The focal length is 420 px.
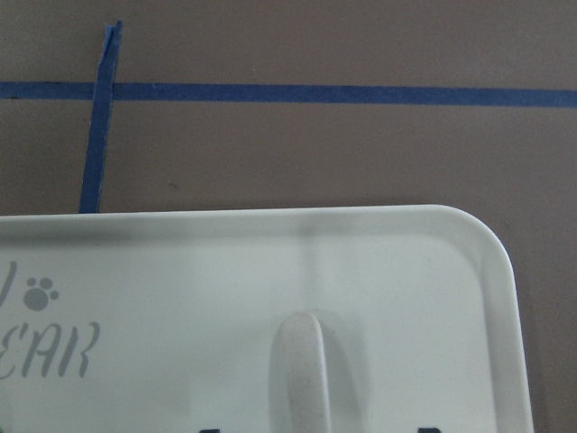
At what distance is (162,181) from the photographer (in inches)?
8.13

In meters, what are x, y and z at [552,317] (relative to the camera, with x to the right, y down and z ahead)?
(0.120, 0.045, 0.191)

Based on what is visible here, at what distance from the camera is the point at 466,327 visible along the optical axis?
189 millimetres

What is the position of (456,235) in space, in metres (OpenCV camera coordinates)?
(0.078, 0.008, 0.196)

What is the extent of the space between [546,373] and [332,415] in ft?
0.320

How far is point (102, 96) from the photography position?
0.217 metres

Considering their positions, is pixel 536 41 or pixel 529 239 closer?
pixel 529 239

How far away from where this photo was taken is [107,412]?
0.183 m

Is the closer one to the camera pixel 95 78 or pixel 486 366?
pixel 486 366

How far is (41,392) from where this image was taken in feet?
0.608

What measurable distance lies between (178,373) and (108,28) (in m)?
0.181

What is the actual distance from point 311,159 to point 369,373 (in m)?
0.103

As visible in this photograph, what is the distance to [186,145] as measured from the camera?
210 millimetres

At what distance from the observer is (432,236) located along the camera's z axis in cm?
19.7

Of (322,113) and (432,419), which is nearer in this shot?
(432,419)

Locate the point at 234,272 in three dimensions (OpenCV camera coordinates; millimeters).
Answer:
(-25, 25, 195)

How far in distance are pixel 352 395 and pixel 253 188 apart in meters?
0.105

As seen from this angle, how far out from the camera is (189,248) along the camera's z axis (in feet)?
0.648

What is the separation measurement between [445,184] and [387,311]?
68 mm

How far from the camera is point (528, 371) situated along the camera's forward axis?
0.610ft

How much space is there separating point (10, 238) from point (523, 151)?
252mm
